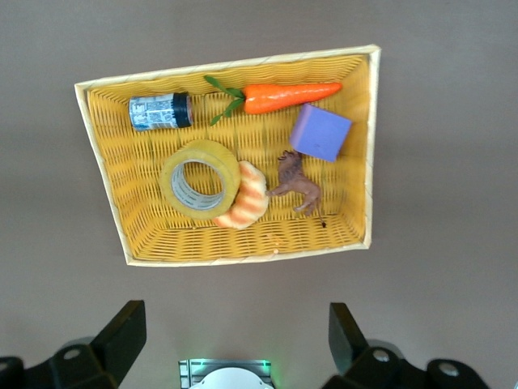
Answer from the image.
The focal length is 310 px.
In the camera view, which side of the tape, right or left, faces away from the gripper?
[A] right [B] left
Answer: B
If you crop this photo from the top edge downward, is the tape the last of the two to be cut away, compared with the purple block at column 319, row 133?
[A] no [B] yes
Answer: B
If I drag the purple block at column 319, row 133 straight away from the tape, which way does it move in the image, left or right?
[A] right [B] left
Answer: A
